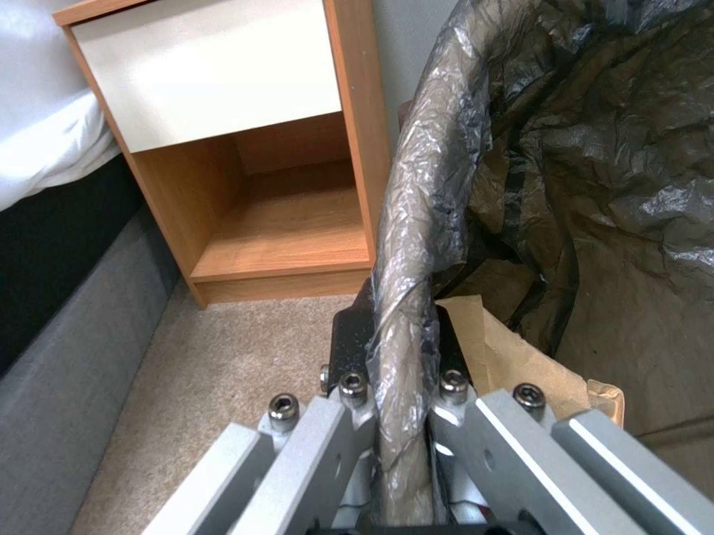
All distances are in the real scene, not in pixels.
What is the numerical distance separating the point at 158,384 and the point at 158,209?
0.227 m

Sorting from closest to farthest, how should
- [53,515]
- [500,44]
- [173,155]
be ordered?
[500,44] → [53,515] → [173,155]

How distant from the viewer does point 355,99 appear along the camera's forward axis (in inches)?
19.88

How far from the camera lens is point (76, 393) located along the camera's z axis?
1.717 feet

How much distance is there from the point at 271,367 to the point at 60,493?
0.304m

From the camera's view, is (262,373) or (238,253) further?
(238,253)

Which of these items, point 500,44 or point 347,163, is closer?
point 500,44

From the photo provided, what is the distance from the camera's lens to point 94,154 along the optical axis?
538mm

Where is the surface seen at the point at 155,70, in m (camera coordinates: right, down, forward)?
(-0.271, -0.204, 0.489)

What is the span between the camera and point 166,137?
1.772ft

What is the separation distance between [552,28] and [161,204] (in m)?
0.632

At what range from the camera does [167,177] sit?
641 millimetres

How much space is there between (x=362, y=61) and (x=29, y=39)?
443mm

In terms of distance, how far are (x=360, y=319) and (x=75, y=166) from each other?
566 mm

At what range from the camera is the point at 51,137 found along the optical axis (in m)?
0.481

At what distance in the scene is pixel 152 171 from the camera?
1.982ft

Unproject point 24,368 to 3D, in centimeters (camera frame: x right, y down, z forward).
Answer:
(-42.3, 9.3, 46.0)

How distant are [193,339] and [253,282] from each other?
0.135 metres

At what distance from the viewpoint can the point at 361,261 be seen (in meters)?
0.618

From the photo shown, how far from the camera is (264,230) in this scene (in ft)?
2.402

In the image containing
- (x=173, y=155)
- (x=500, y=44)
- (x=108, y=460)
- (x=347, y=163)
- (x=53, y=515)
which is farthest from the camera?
(x=347, y=163)

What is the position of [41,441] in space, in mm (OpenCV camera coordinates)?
(-408, 165, 467)
